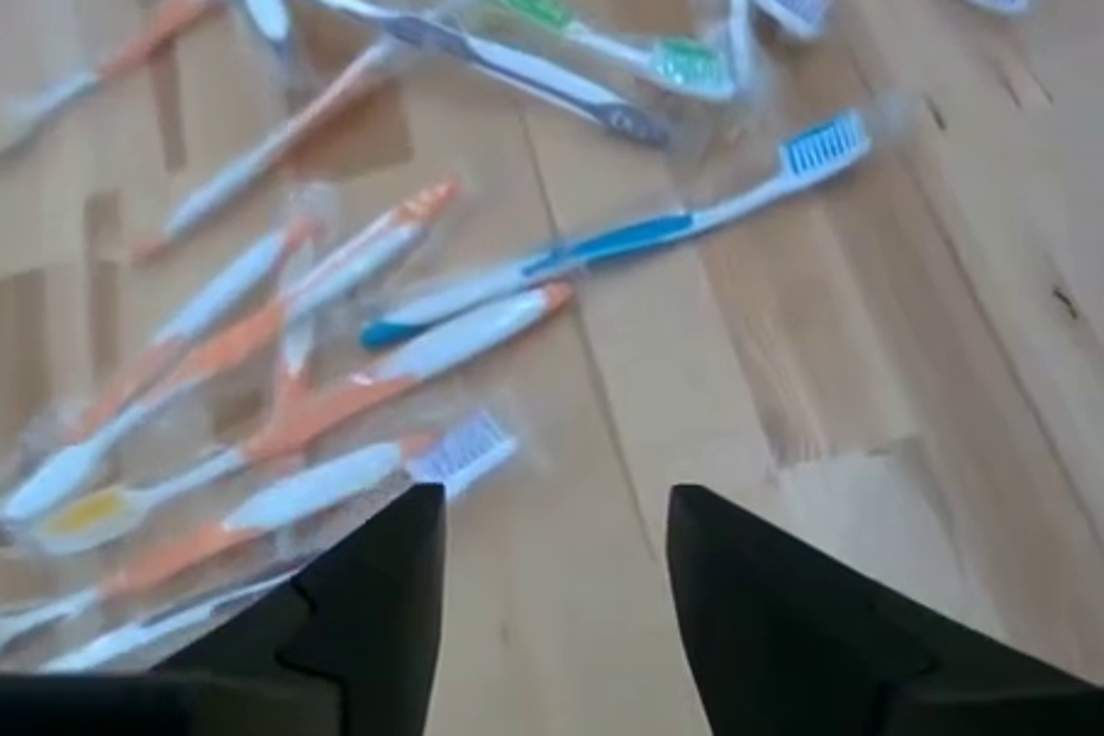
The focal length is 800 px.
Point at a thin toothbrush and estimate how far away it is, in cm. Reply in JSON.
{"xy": [827, 147], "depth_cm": 26.4}
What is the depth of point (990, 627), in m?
0.219
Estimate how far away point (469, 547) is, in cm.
24.7
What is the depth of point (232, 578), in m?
0.248
